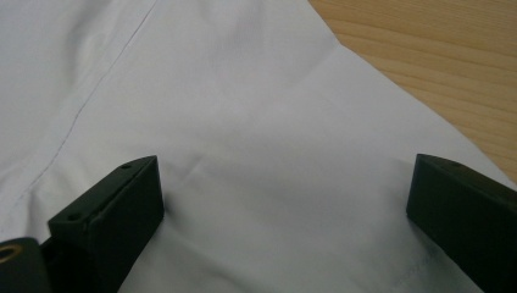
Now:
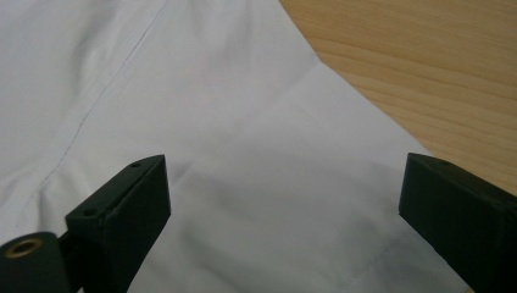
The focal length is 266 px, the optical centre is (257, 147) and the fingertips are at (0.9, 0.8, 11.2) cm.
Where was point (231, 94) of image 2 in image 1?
[243, 80]
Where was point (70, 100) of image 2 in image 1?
[64, 89]
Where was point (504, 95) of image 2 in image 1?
out of view
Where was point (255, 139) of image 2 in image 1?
[271, 130]
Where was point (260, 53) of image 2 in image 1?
[274, 35]
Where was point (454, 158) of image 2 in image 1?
[497, 147]
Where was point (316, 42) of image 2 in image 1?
[334, 23]
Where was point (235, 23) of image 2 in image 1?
[246, 3]
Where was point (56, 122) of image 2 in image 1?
[49, 114]
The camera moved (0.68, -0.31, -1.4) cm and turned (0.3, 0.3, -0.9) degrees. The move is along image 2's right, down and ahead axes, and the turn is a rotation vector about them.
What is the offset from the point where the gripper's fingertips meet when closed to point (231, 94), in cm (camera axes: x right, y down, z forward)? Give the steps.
Match in image 1: (243, 80)
Lens distortion: small
Corrected for the turn = (243, 80) rotated by (-0.3, -0.3, 0.9) degrees = (243, 81)
Parallax in y = 81 - 94 = -13 px
Pixels from centre = 81 - 147 = -66 px
Depth = (focal length × move down - pixels from centre × move ahead) / parallax = (266 × (-0.31) - (-66) × (-1.4)) / (-13) = (-82.46 - 92.4) / (-13) = -174.86 / (-13) = 13.5 cm
Right of the camera = (x - centre x) × depth / focal length = (231 - 257) × 13.5 / 266 = -1.3 cm
Down from the camera = (y - centre y) × depth / focal length = (94 - 147) × 13.5 / 266 = -2.7 cm
From the fingertips = (right, down, depth) - fingertips = (-1.3, -2.7, 13.5) - (0.9, 0.8, 11.2) = (-2.2, -3.5, 2.3) cm
Is that point where the fingertips would close? no
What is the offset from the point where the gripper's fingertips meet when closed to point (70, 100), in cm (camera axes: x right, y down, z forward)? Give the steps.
Match in image 1: (64, 89)
Lens distortion: small
Corrected for the turn = (64, 89) rotated by (-0.3, -0.3, 0.9) degrees = (63, 87)
Parallax in y = 87 - 100 = -13 px
Pixels from centre = 87 - 147 = -60 px
Depth = (focal length × move down - pixels from centre × move ahead) / parallax = (266 × (-0.31) - (-60) × (-1.4)) / (-13) = (-82.46 - 84) / (-13) = -166.46 / (-13) = 12.8 cm
Right of the camera = (x - centre x) × depth / focal length = (70 - 257) × 12.8 / 266 = -9.0 cm
Down from the camera = (y - centre y) × depth / focal length = (100 - 147) × 12.8 / 266 = -2.3 cm
From the fingertips = (right, down, depth) - fingertips = (-9.0, -2.3, 12.8) - (0.9, 0.8, 11.2) = (-9.9, -3.1, 1.6) cm
Is that point where the fingertips would close? no
